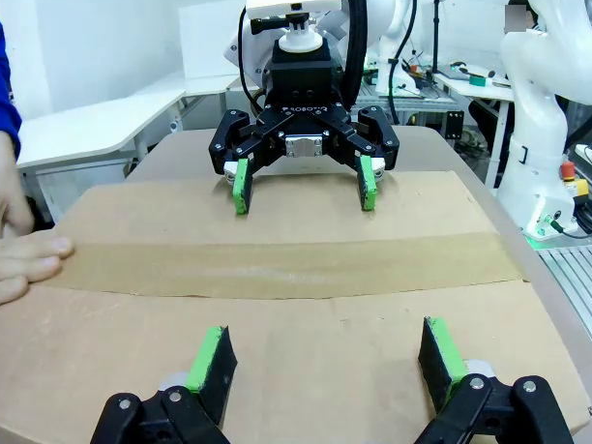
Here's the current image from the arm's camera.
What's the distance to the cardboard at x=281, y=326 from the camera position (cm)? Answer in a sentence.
The camera is 16.1 centimetres from the cardboard at x=281, y=326.
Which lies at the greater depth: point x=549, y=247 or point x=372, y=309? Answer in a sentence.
I think point x=549, y=247.
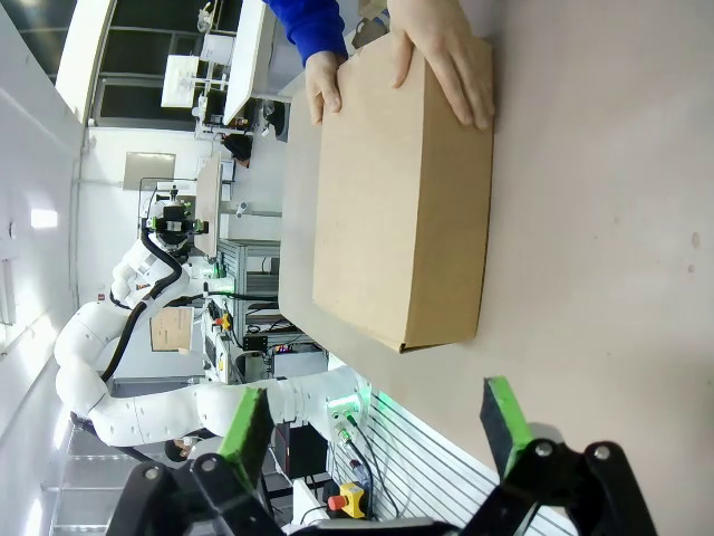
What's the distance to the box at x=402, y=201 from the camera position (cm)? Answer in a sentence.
The camera is 40.2 centimetres from the box at x=402, y=201.
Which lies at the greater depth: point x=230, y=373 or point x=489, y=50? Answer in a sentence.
I think point x=230, y=373.
